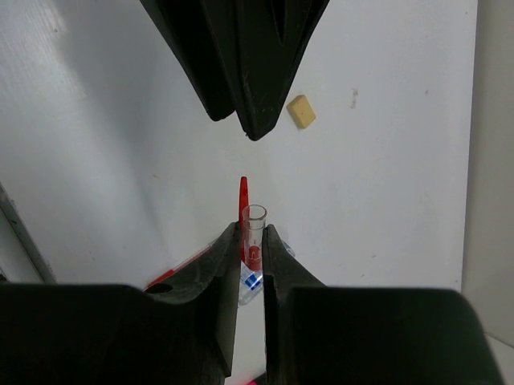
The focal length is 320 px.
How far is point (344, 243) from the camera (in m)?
0.473
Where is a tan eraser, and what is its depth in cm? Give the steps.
Location: (301, 111)
Opposite edges: (294, 98), (308, 126)
Size in the image = √((308 - 294)² + (126 - 98)²) = 31 px
True size ≈ 3.6 cm
Depth = focal length × true size / size in the image = 320 × 3.6 / 31 = 37.2 cm
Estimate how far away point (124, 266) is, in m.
0.302
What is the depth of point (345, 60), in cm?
39.5
